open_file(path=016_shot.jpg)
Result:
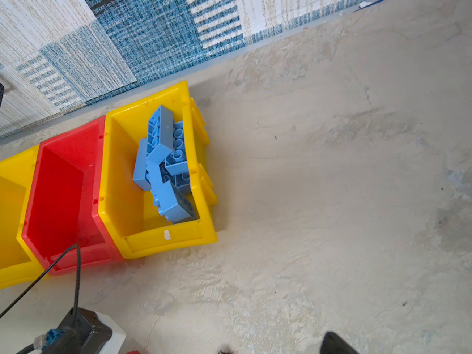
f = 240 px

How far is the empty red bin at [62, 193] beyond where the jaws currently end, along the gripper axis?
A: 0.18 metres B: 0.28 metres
B: 0.28 metres

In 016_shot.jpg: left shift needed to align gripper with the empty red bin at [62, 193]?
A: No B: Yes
B: Yes

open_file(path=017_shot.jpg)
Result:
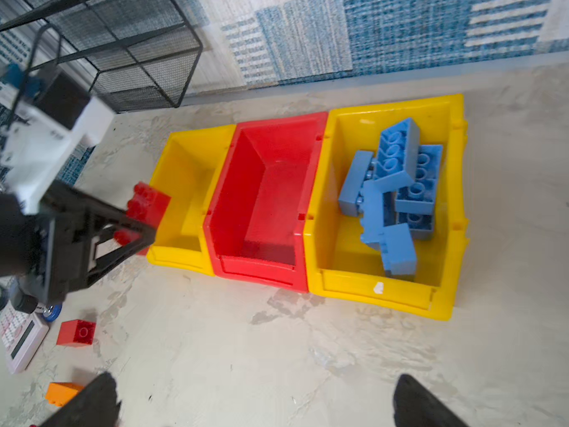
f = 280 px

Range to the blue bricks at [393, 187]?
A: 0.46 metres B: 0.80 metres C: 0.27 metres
C: 0.27 metres

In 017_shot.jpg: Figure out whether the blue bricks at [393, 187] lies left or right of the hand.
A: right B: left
A: right

